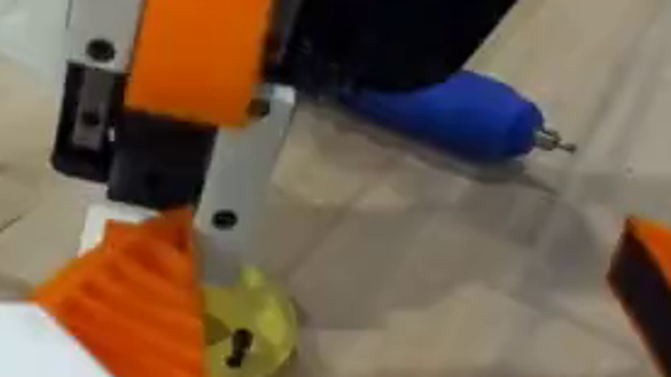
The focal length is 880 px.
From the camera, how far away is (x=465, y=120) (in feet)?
1.727

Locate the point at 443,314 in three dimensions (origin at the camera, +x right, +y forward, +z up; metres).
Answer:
(0.050, 0.428, -0.059)

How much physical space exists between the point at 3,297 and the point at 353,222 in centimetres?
18.5

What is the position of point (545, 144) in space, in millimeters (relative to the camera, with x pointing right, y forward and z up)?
(125, 563, 26)

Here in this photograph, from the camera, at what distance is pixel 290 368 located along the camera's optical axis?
386 mm

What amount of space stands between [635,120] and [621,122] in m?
0.010

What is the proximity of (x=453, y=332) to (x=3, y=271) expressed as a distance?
8.49 inches

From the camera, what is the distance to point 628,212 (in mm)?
518

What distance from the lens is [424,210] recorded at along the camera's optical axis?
49.4 cm

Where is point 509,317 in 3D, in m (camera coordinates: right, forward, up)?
(0.080, 0.432, -0.061)

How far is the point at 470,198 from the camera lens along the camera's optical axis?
20.09 inches

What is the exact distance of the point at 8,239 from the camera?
16.98 inches

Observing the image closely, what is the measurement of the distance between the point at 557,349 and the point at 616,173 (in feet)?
0.542

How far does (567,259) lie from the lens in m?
0.476

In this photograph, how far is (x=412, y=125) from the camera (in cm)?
54.7

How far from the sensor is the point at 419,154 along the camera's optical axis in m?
0.540

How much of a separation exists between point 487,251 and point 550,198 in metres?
0.069

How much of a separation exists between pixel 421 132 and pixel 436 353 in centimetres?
17.7
